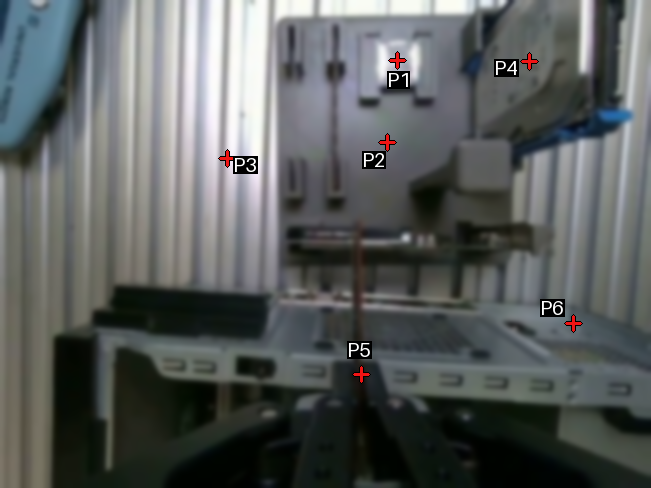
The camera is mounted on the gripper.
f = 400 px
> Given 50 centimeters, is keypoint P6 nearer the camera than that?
yes
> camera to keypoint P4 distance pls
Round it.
about 25 centimeters
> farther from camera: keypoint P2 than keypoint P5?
yes
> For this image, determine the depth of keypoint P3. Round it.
about 36 centimeters
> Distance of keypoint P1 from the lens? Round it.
about 33 centimeters
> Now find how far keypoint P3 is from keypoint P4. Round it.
about 24 centimeters
